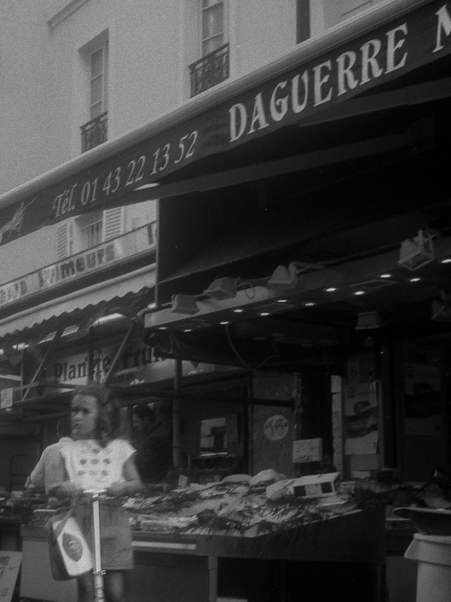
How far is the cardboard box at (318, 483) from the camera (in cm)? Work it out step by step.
Endpoints: (292, 488), (336, 483)
Physical size ≈ 30.4 cm
Size in pixels = √((336 - 292)² + (488 - 483)²) = 44 px
Focal length ≈ 1280 px
Depth = focal length × physical size / size in pixels = 1280 × 30.4 / 44 = 884.4 cm
